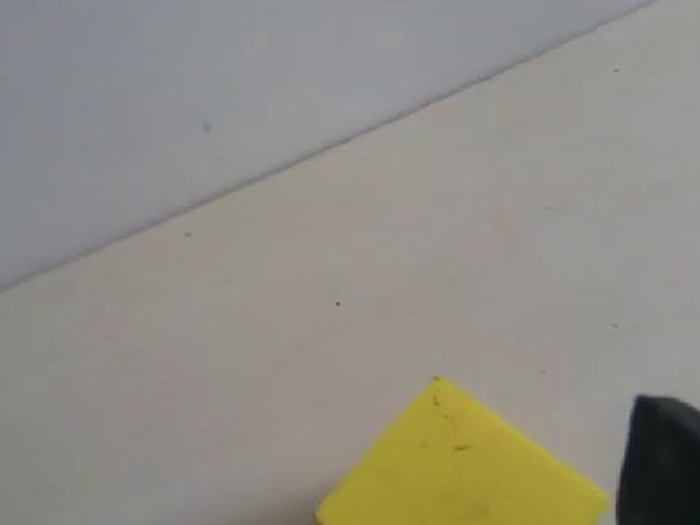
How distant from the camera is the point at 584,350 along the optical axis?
0.344 metres

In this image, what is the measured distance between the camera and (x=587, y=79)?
43.9 centimetres

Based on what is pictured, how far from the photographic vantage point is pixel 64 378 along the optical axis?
0.331 m

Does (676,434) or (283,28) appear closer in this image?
(676,434)

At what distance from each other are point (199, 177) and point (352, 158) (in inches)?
3.02

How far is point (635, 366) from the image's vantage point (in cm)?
34.0

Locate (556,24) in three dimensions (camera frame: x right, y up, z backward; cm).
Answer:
(10.5, 12.2, -43.7)

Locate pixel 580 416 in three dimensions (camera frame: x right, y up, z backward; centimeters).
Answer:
(8.6, -5.7, -32.6)

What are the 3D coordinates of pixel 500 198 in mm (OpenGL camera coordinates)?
(68, 30, -391)

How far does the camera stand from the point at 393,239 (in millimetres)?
376

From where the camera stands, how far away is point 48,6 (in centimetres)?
27.2

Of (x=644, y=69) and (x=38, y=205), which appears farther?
(x=644, y=69)

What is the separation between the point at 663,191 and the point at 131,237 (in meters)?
0.241

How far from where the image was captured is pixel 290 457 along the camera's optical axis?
0.313m

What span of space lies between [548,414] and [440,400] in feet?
0.274

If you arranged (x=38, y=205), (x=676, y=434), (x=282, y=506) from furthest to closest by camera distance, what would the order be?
(x=38, y=205)
(x=282, y=506)
(x=676, y=434)

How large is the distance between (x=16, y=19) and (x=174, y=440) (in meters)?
0.159

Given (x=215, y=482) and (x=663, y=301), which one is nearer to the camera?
(x=215, y=482)

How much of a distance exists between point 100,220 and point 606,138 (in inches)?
9.47

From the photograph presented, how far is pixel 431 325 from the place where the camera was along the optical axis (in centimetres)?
34.9

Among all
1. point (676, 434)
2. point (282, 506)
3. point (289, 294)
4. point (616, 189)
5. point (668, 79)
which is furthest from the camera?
point (668, 79)

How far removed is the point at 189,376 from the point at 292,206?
0.096 m

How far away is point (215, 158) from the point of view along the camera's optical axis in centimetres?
36.8
